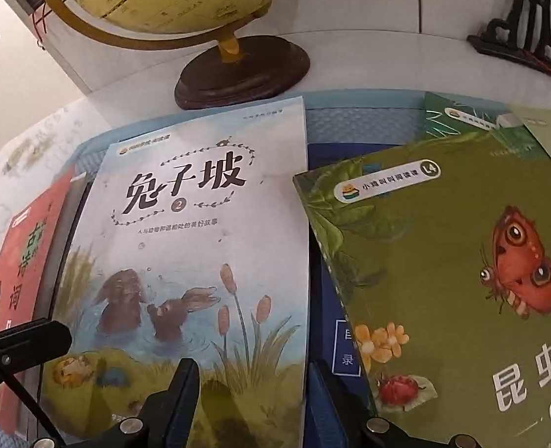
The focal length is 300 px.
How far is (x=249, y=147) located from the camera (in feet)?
0.600

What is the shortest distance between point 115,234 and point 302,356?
0.137 m

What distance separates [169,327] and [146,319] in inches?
0.59

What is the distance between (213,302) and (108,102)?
352 millimetres

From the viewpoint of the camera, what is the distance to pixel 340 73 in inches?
10.06

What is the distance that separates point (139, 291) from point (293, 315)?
84mm

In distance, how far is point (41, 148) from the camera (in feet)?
1.150

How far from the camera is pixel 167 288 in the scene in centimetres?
14.5

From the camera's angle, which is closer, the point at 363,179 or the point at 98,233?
the point at 363,179

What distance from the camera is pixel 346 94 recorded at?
8.98 inches

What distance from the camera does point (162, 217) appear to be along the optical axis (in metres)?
0.171

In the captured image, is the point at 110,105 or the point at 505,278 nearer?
the point at 505,278

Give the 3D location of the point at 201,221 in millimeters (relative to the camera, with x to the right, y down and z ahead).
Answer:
(-40, -2, 162)

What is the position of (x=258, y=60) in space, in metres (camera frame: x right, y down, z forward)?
(-0.013, -0.159, 0.263)

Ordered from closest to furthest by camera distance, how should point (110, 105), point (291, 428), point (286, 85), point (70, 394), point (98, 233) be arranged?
1. point (291, 428)
2. point (70, 394)
3. point (98, 233)
4. point (286, 85)
5. point (110, 105)

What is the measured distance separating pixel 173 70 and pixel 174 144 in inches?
7.78

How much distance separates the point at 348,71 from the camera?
25.6cm

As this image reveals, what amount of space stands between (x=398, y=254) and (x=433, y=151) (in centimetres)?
6.4

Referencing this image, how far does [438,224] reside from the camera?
0.120m

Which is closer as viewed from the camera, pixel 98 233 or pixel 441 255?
pixel 441 255

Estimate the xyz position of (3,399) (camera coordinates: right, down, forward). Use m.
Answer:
(-0.203, 0.116, 0.128)

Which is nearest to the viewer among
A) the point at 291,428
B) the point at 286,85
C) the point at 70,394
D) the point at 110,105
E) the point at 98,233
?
the point at 291,428

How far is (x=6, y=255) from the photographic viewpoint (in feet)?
0.744
